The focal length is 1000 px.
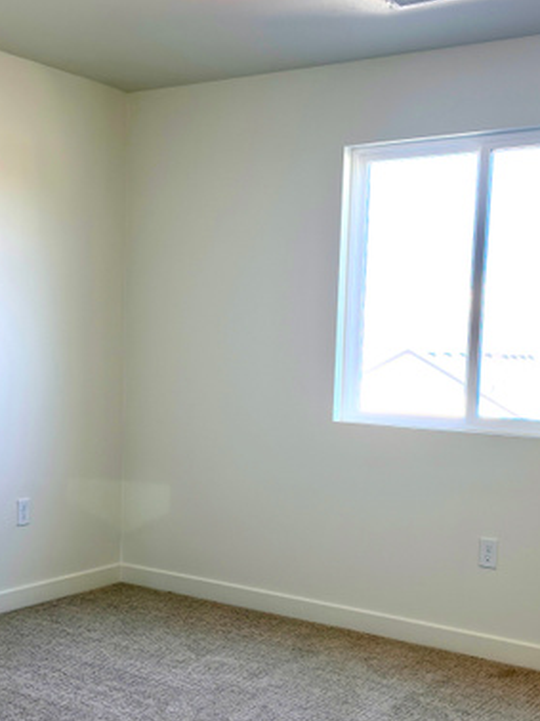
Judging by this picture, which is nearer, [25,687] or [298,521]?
[25,687]

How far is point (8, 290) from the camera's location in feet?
14.3

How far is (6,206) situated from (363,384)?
1.71 m

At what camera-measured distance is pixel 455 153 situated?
13.5ft

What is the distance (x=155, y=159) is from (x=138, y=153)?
11 cm

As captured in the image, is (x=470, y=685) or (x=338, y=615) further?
(x=338, y=615)

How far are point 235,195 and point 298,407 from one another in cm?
101

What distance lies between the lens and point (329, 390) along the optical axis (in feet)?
14.3

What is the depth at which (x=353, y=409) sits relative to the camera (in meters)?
4.36

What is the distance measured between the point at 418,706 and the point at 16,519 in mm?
2016

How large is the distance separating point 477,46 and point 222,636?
257 cm

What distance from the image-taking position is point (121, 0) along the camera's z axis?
3.57 m

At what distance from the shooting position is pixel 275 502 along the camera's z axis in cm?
448

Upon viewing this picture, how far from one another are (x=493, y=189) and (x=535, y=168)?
0.18m

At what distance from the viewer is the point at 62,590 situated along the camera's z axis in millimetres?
4617

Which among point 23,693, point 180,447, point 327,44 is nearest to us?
point 23,693

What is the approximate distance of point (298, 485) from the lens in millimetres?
4418

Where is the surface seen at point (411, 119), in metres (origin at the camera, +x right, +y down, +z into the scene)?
(0.58, -0.97, 4.13)

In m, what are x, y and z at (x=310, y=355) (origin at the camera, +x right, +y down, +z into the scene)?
(0.18, -0.02, 4.40)

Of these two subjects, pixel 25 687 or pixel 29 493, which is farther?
pixel 29 493

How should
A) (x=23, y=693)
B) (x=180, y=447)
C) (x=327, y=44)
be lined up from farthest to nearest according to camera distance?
1. (x=180, y=447)
2. (x=327, y=44)
3. (x=23, y=693)

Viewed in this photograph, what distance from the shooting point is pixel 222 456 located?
4649mm

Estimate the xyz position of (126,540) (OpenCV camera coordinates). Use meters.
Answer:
(-0.72, 0.91, 4.96)
